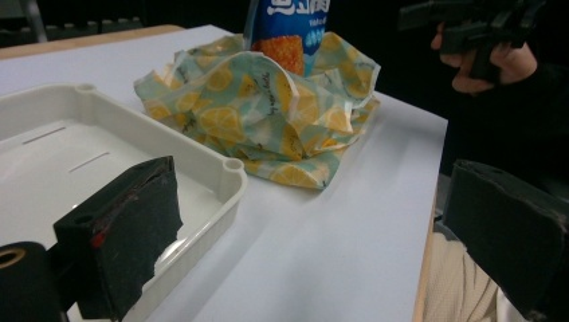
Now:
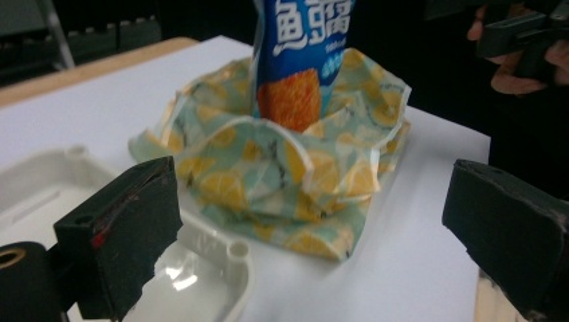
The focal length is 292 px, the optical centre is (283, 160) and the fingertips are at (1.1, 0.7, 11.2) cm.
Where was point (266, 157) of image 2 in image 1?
[259, 91]
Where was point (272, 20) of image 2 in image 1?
out of view
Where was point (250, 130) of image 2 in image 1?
[247, 62]
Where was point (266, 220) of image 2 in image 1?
[254, 156]
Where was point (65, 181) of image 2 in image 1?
[70, 117]
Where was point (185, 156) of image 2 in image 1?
[187, 91]
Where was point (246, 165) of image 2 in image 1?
[241, 101]
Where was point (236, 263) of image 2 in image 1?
[231, 173]
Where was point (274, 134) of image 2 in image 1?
[267, 66]
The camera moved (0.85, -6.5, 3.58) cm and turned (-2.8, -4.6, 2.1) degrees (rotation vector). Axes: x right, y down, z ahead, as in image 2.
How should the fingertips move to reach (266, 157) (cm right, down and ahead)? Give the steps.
Match in image 1: (259, 91)
Lens distortion: small
Corrected for the turn = (259, 91) rotated by (2.8, 4.6, -2.1) degrees = (280, 77)
Parallax in y = 77 − 157 = -80 px
Pixels from centre = 77 − 160 = -83 px
Depth = (focal length × move down − pixels from centre × move ahead) ÷ parallax = (292 × (-6.5) − (-83) × 3.58) ÷ (-80) = (-1898 − (-297.14)) ÷ (-80) = -1600.86 ÷ (-80) = 20.0 cm
Right of the camera = (x − centre x) × depth ÷ focal length = (266 − 283) × 20.0 ÷ 292 = -1.2 cm
Down from the camera = (y − centre y) × depth ÷ focal length = (157 − 160) × 20.0 ÷ 292 = -0.2 cm
Offset = (right, down, depth) − fingertips = (-1.2, -0.2, 20.0) − (1.1, 0.7, 11.2) = (-2.3, -0.9, 8.8) cm
If I closed now, would that point be between the fingertips? no
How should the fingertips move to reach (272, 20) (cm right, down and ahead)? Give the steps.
Match in image 1: out of view, so can't triangulate
Estimated depth ≈ 20.9 cm
Right of the camera = (x − centre x) × depth ÷ focal length = (272 − 283) × 20.9 ÷ 292 = -0.8 cm
Down from the camera = (y − centre y) × depth ÷ focal length = (20 − 160) × 20.9 ÷ 292 = -10.0 cm
Offset = (right, down, depth) − fingertips = (-0.8, -10.0, 20.9) − (1.1, 0.7, 11.2) = (-1.9, -10.7, 9.7) cm
If I closed now, would that point be between the fingertips? no
